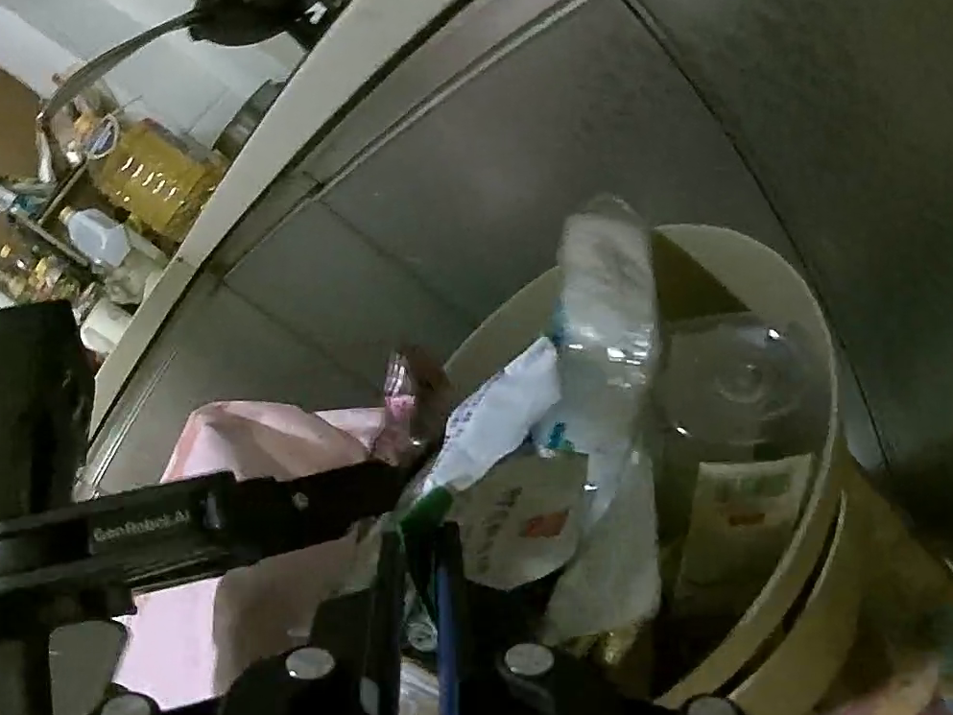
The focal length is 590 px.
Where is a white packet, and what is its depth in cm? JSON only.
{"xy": [488, 427], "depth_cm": 15.2}
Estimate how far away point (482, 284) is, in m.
0.53
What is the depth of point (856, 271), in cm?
28.2
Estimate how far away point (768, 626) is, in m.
0.12
